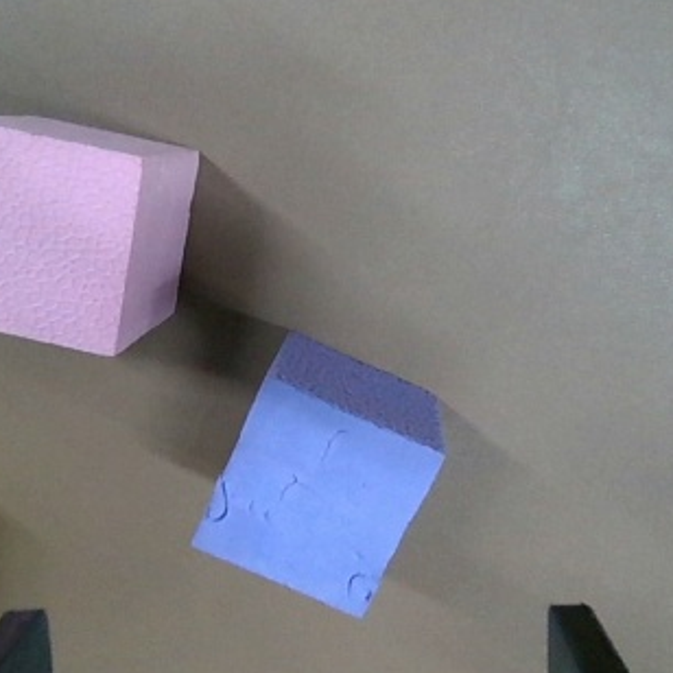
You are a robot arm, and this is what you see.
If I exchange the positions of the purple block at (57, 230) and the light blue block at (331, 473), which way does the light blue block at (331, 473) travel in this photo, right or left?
left
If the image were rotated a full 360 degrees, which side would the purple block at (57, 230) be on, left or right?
left
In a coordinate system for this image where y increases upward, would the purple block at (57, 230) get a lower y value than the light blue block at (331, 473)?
no
